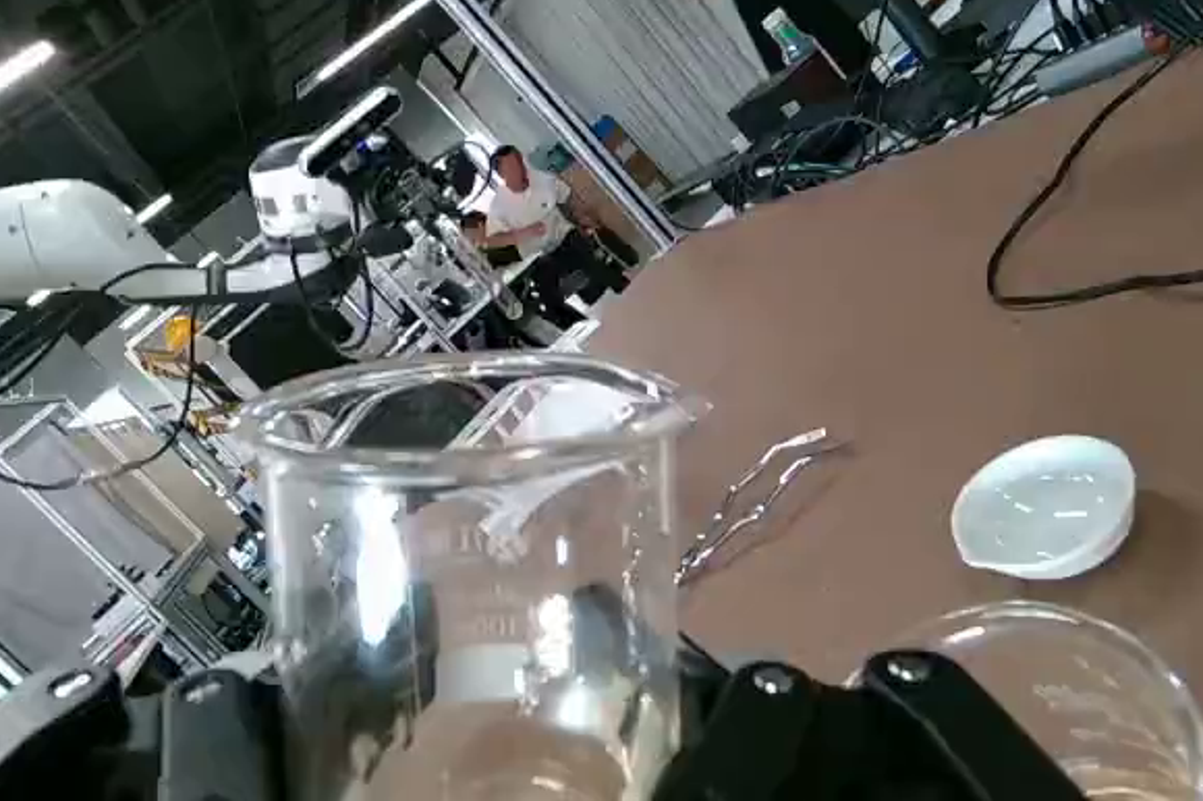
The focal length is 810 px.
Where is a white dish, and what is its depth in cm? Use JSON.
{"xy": [1046, 511], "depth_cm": 29.6}
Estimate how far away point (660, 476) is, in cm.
10.4
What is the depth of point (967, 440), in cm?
39.4
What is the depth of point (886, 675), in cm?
9.7
